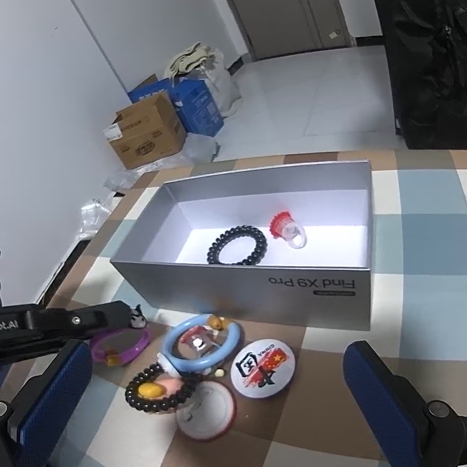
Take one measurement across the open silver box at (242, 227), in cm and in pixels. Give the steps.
Physical size ~ 11.6 cm
Opposite edges: (242, 169), (242, 319)
Apparent size = 319 - 169 = 150 px
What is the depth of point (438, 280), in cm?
17.2
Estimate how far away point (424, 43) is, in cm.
26.4
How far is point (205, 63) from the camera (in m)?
1.300
